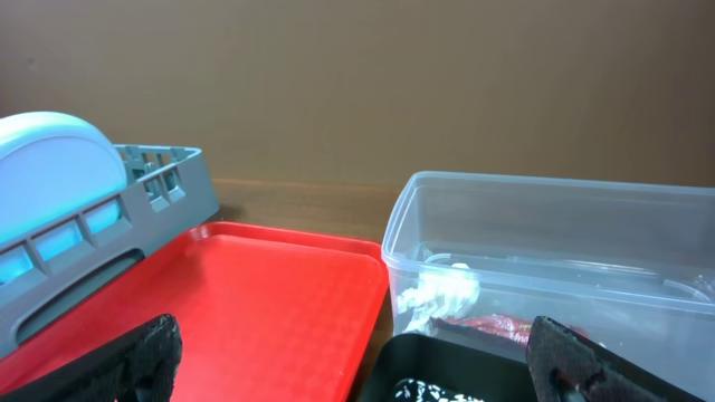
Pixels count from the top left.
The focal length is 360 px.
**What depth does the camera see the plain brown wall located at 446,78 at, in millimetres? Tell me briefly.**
The plain brown wall located at 446,78 has a depth from the camera of 540 millimetres.

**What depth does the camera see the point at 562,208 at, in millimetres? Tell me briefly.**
The point at 562,208 has a depth from the camera of 375 millimetres.

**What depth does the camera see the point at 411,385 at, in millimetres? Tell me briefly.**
The point at 411,385 has a depth from the camera of 283 millimetres.

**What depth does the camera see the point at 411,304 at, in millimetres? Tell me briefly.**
The point at 411,304 has a depth from the camera of 279 millimetres.

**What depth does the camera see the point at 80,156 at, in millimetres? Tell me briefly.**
The point at 80,156 has a depth from the camera of 366 millimetres.

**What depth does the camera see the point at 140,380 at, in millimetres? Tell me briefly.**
The point at 140,380 has a depth from the camera of 78 millimetres.

